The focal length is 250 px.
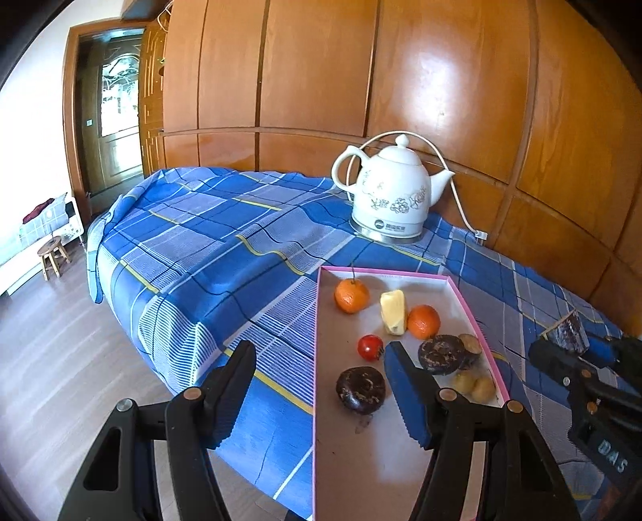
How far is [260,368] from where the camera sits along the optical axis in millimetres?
222

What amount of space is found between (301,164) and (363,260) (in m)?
0.469

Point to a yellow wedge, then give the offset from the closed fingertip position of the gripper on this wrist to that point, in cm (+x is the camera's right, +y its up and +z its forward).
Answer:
(393,307), offset (8.2, 0.5, 13.1)

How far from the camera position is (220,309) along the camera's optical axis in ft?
0.820

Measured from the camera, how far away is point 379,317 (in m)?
0.287

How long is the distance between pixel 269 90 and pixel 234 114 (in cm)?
18.5

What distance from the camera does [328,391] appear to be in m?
0.207

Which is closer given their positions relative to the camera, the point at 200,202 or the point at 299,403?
the point at 299,403

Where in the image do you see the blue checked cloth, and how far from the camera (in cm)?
[209,257], 33.5 cm

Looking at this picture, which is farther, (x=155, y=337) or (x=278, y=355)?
(x=155, y=337)

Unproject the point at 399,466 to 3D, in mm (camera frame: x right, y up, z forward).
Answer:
(66, -153, 151)

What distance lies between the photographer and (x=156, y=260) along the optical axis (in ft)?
1.137

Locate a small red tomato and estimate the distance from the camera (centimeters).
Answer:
(370, 347), 22.6 centimeters

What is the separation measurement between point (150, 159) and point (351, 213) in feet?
8.079

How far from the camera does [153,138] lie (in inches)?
65.41

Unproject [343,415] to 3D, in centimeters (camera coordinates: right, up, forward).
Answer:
(2.1, -11.7, 18.9)

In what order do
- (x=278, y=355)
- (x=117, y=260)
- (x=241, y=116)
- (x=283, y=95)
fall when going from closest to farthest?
1. (x=278, y=355)
2. (x=117, y=260)
3. (x=283, y=95)
4. (x=241, y=116)

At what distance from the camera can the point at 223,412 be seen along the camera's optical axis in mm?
72

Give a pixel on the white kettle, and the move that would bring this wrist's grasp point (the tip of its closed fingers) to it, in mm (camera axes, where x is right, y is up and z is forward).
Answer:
(391, 196), offset (125, 177, 264)

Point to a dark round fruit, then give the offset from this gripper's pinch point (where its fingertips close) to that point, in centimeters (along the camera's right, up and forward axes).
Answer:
[361,389], offset (3.5, -5.5, 5.5)

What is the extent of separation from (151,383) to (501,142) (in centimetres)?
122.8

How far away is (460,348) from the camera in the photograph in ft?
0.692
